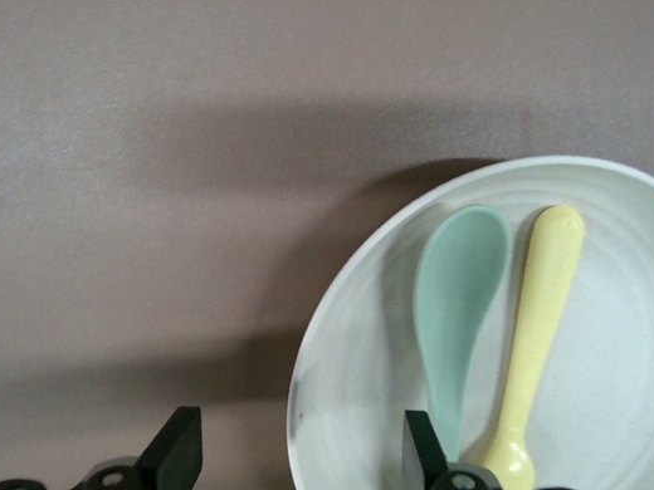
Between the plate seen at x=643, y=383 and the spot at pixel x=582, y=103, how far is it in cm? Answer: 13.6 cm
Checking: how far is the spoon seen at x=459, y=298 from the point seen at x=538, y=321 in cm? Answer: 4.4 cm
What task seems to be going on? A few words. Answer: Handling utensils on a dish
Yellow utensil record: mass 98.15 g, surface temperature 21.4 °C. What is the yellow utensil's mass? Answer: The yellow utensil's mass is 98.15 g.
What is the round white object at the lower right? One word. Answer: Plate
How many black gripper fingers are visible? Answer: There are two black gripper fingers visible.
